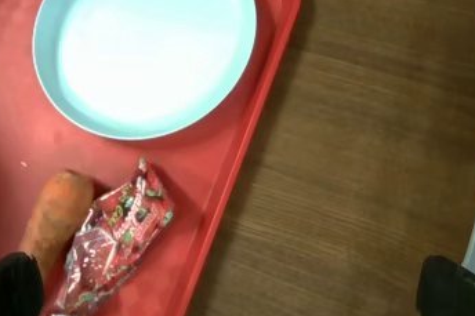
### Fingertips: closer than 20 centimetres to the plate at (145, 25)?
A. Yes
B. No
B. No

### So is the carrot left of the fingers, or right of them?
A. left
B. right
A. left

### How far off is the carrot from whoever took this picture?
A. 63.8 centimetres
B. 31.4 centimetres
B. 31.4 centimetres

